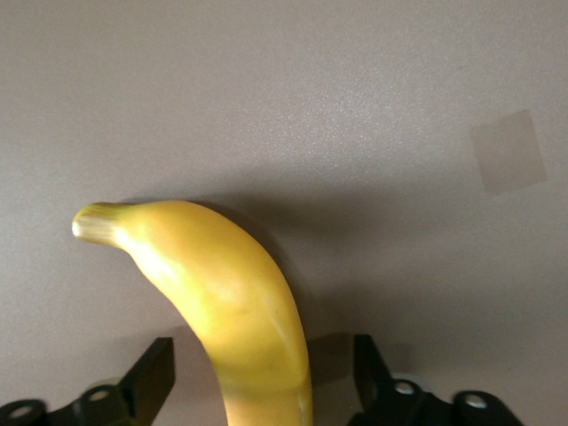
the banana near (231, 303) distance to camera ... 124 mm
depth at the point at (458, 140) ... 136 mm
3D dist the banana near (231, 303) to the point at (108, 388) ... 47 mm
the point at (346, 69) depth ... 136 mm
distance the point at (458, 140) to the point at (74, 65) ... 163 mm
